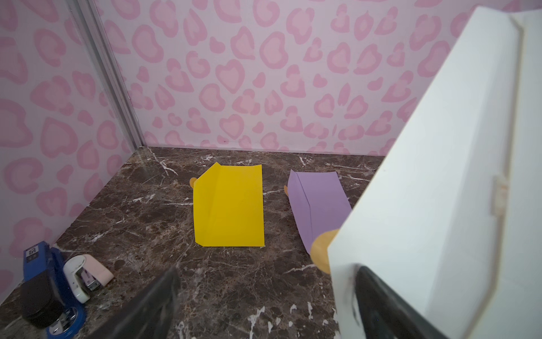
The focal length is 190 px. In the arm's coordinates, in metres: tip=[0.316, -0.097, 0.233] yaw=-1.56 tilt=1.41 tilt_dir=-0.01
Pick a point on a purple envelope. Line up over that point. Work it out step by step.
Purple envelope: pixel (316, 205)
Going straight down, the gripper lands: below the picture
Error right in the picture ≈ 0.136 m
Error up in the picture ≈ 0.248 m
Picture right, in the arm's axes = (cos(yaw), sin(yaw)) = (cos(-1.56), sin(-1.56)) = (0.011, -1.000)
Picture up, in the arm's axes = (-sin(yaw), cos(yaw)) = (1.000, 0.011)
Move = error right * picture right + error up * picture up = 0.136 * (0.011, -1.000) + 0.248 * (1.000, 0.011) = (0.249, -0.133) m
New position = tip + move = (0.316, -0.097) + (0.249, -0.133) = (0.565, -0.230) m
Distance to move = sqrt(0.249^2 + (-0.133)^2) = 0.282 m
Lined up already (within 0.02 m)? 0.282 >= 0.02, so no
